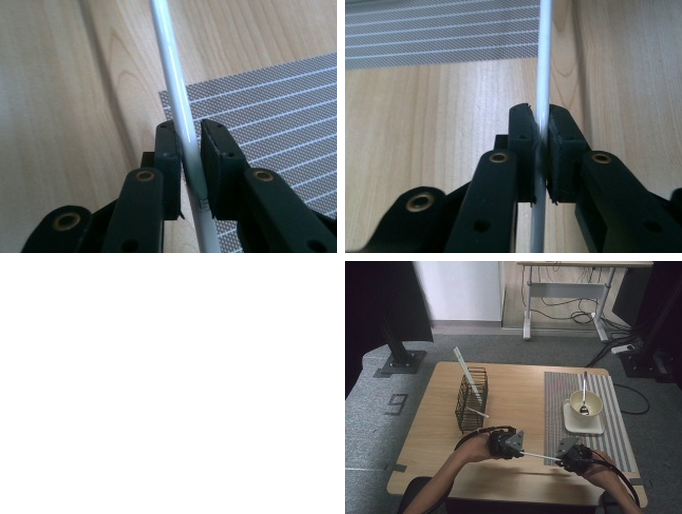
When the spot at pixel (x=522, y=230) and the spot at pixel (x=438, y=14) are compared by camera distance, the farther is the spot at pixel (x=438, y=14).
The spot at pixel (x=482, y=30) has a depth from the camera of 209 millimetres.
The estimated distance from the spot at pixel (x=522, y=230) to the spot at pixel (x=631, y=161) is 93 millimetres.
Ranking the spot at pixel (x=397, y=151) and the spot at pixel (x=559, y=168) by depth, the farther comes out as the spot at pixel (x=397, y=151).
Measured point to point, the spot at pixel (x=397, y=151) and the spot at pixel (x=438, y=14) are 135 millimetres apart.
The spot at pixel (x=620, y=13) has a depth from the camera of 187 millimetres.
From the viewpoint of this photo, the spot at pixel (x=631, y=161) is 161 millimetres away.
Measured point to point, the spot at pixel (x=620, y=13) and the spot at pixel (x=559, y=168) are 168 millimetres apart.
